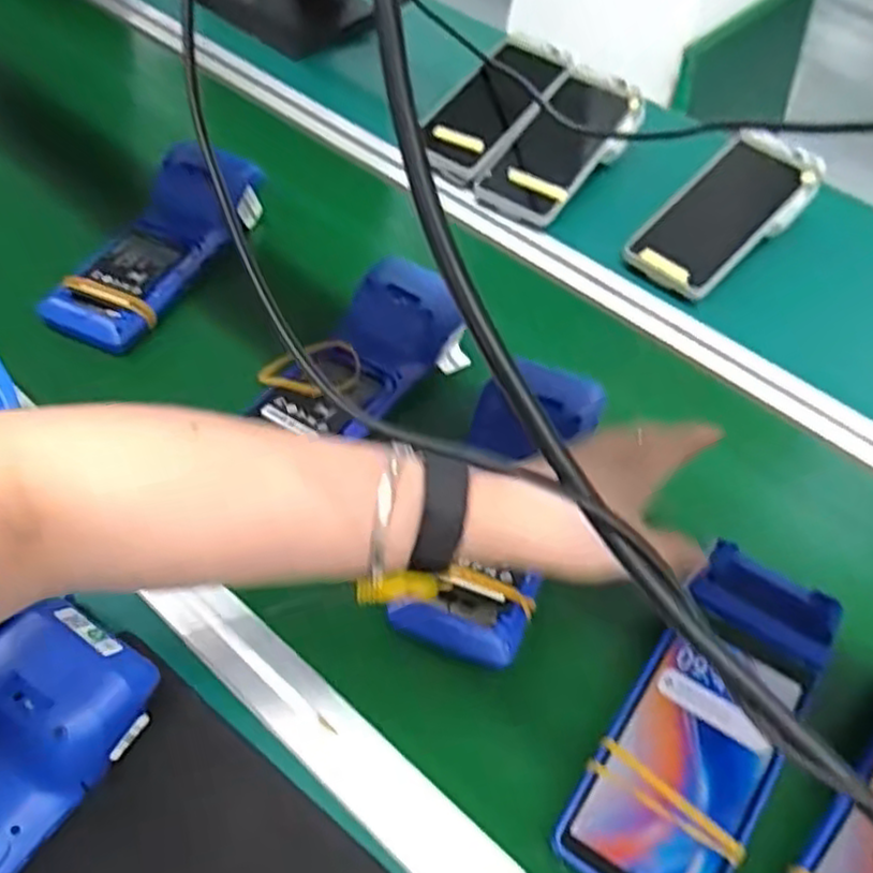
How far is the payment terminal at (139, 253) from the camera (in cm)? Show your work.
Edge pixels: (237, 157), (79, 341)
Physical size: about 19.7 cm
Size in the image = sqrt((237 - 79)^2 + (341 - 157)^2) = 243 px
Focal length: about 770 px
Distance from the camera = focal length * physical size / size in the image = 770 * 19.7 / 243 = 62.4 cm
